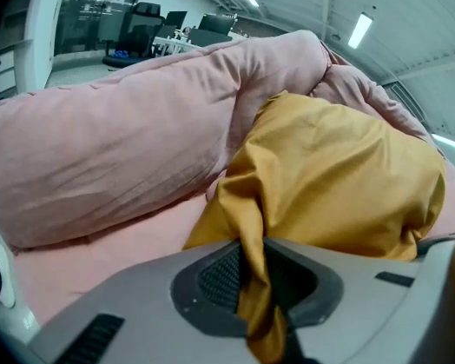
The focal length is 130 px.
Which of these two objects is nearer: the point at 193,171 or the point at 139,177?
the point at 139,177

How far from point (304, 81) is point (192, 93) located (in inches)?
8.98

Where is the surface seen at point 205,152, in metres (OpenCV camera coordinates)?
(-0.030, -0.041, 0.182)

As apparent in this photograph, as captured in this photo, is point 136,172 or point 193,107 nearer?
point 136,172

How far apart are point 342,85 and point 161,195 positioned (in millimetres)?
397

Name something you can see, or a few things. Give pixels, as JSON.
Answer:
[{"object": "pillow", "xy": [343, 179]}]

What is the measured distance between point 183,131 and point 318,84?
314 mm

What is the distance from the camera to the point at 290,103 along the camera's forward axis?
5.80 inches

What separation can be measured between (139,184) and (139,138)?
49mm

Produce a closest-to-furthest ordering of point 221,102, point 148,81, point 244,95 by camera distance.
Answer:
point 148,81 < point 221,102 < point 244,95

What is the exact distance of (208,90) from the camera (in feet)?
0.505

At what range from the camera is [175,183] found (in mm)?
172

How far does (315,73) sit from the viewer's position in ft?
0.631

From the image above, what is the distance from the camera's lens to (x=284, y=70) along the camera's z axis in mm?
179

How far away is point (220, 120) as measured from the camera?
0.179 m

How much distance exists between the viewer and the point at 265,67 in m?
0.172

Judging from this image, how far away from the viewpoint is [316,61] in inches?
7.02

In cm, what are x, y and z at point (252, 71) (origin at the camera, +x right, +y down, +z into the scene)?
(3.6, -18.1, 17.2)
